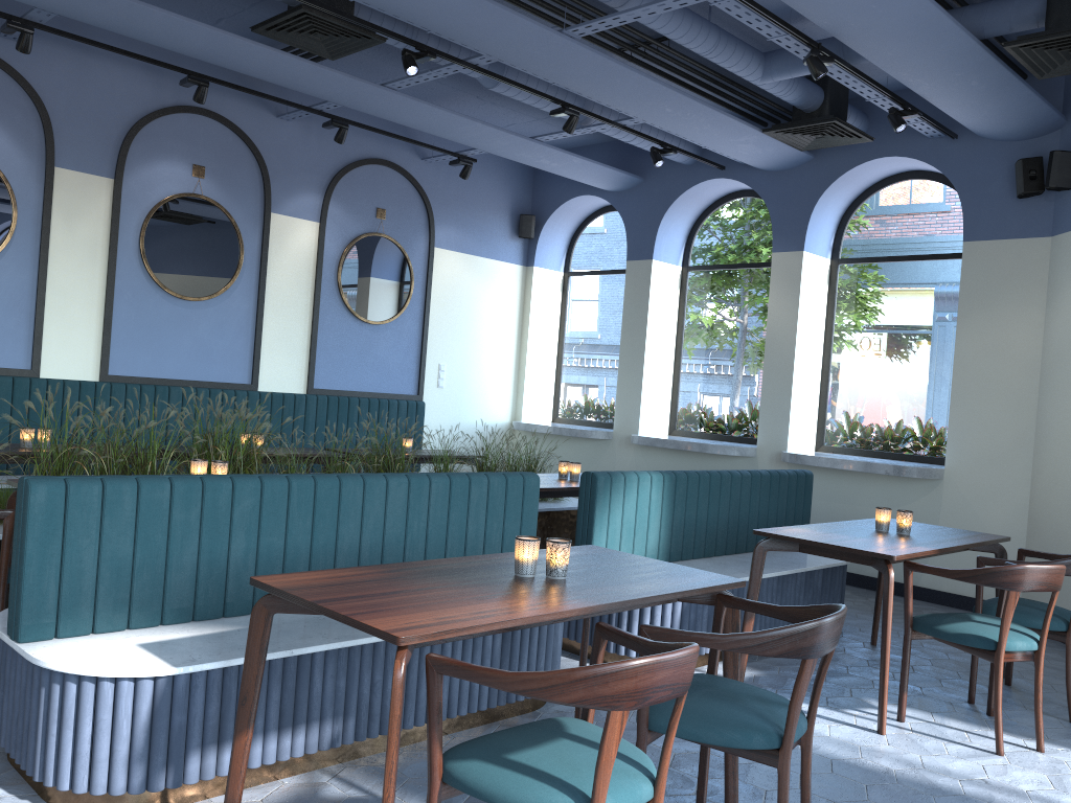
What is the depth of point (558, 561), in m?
2.864
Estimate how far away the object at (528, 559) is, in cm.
289.8
